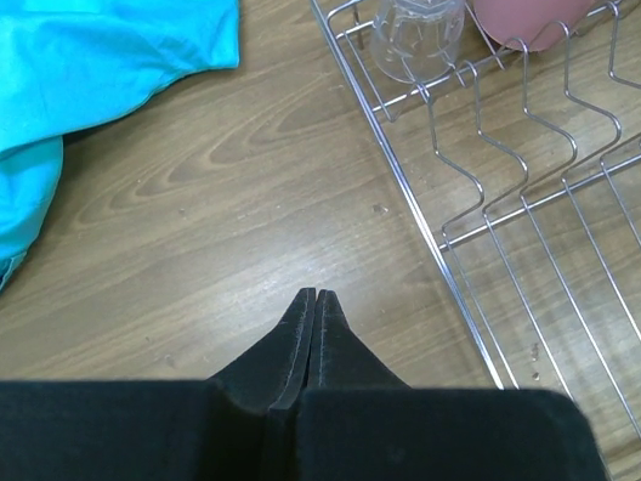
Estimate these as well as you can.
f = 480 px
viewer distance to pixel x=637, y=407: 327 mm
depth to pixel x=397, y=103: 365 mm
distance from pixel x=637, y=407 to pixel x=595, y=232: 128 mm
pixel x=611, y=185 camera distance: 343 mm
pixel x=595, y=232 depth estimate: 342 mm
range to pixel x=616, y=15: 354 mm
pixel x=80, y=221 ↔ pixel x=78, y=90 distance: 106 mm
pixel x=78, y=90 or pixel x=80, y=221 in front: pixel x=78, y=90
